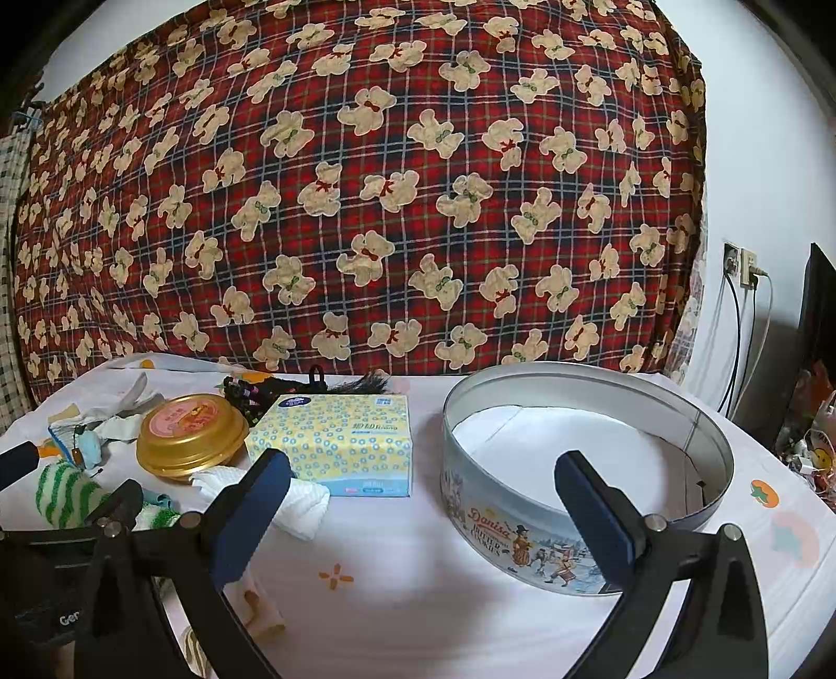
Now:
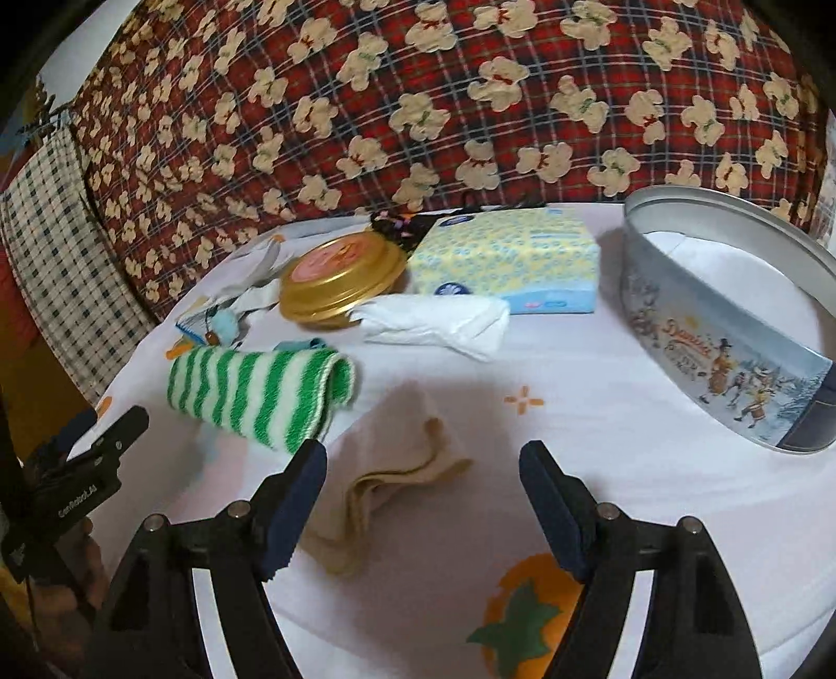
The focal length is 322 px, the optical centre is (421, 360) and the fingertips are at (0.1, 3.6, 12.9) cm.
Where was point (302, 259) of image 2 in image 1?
[162, 408]
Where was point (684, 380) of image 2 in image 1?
[491, 555]
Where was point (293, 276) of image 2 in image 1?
[151, 425]
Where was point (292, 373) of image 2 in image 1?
[142, 523]
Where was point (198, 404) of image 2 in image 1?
[62, 520]
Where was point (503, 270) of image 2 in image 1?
[324, 461]
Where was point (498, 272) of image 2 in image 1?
[319, 461]
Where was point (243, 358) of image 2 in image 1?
[102, 495]
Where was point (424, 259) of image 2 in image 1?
[257, 442]
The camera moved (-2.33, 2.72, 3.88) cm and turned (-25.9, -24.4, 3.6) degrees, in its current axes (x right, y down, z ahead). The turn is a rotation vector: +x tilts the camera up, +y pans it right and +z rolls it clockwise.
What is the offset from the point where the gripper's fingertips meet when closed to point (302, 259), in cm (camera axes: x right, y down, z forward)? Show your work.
In image 1: (162, 408)
Lens distortion: too large to triangulate
Estimated depth ~ 28.2 cm
Right of the camera ~ -11.4 cm
Down from the camera ~ -9.6 cm
Offset = (right, down, depth) - fingertips = (-11.4, -9.6, 28.2) - (0.1, 3.6, 12.9) = (-11.5, -13.2, 15.3) cm
Would the fingertips close on that exact spot? no
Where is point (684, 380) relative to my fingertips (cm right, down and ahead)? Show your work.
In image 1: (491, 555)
Lens distortion: too large to triangulate
Estimated depth ~ 13.9 cm
Right of the camera ~ 15.2 cm
Down from the camera ~ 1.2 cm
Offset = (right, down, depth) - fingertips = (15.2, 1.2, 13.9) - (0.1, 3.6, 12.9) = (15.1, -2.4, 1.0) cm
Would the fingertips close on that exact spot? no
